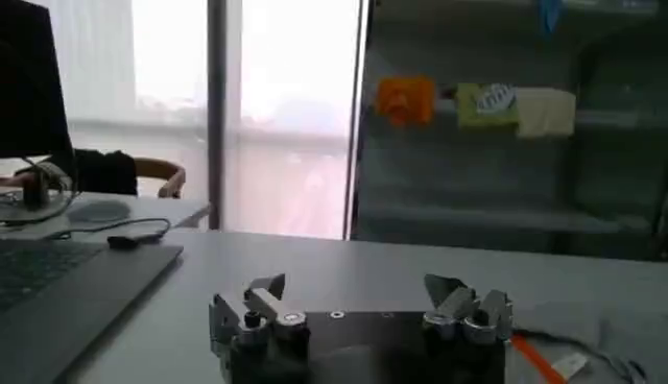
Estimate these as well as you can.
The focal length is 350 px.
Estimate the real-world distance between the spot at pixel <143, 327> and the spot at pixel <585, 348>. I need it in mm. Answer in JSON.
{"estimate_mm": 453}
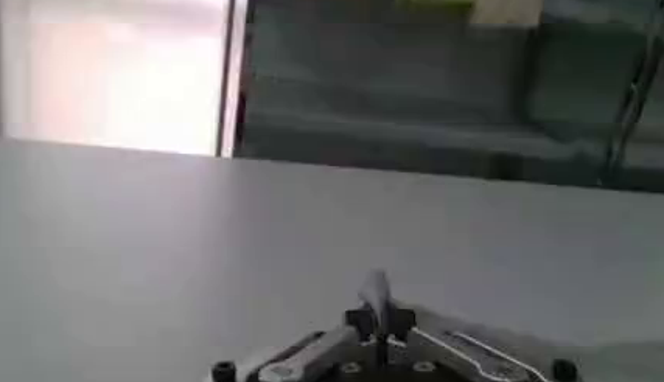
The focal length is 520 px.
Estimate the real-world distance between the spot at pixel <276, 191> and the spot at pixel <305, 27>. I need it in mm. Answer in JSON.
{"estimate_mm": 1046}
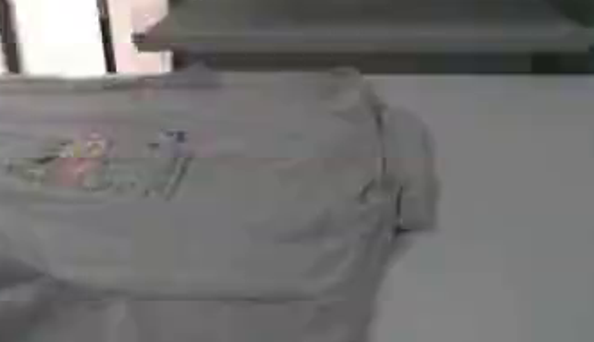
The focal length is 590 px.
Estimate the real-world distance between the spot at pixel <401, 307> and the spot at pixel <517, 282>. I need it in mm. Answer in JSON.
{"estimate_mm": 70}
